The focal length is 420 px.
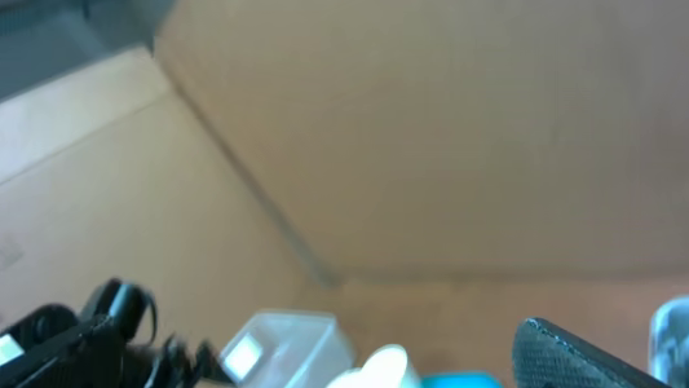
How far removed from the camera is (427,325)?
2.584ft

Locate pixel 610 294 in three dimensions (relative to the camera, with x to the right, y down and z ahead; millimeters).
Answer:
(374, 141, 616)

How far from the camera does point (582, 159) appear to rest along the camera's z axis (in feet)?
1.800

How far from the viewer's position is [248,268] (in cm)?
107.7

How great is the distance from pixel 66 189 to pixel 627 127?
98.9 cm

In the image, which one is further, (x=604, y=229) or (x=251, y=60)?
(x=251, y=60)

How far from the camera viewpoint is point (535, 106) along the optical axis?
538mm

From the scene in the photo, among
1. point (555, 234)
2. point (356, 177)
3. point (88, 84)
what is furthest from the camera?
point (88, 84)

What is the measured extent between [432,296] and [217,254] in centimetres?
52.7

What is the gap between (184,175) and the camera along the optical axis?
1011 millimetres

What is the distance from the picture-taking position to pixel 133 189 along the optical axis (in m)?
0.937

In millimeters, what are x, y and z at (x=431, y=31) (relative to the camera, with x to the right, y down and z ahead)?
(112, -212, 548)

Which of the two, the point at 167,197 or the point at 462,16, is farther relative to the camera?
the point at 167,197

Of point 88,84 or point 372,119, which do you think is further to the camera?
point 88,84

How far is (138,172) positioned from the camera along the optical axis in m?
0.950

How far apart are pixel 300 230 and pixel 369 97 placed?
0.467 m

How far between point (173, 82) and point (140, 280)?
0.464m

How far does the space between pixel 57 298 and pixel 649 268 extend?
1.027 metres

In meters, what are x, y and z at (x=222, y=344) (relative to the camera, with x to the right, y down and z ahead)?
(-0.294, 0.363, 1.001)

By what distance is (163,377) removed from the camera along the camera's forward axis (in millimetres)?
509

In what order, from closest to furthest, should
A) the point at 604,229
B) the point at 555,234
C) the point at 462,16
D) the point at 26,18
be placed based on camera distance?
1. the point at 462,16
2. the point at 604,229
3. the point at 555,234
4. the point at 26,18

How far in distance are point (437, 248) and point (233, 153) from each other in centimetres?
52.6

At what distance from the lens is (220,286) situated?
102.6 centimetres
